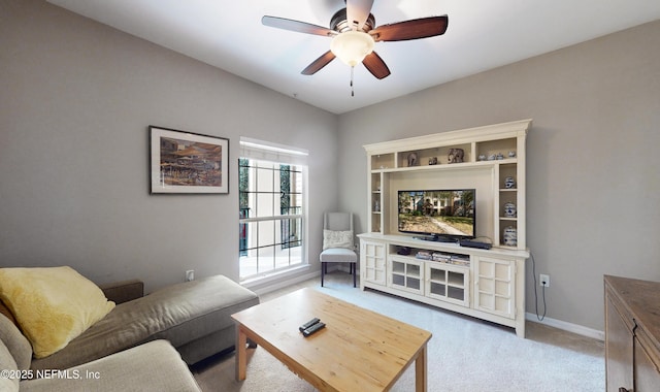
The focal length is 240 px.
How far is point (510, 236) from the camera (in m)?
2.526
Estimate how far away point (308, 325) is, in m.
1.560
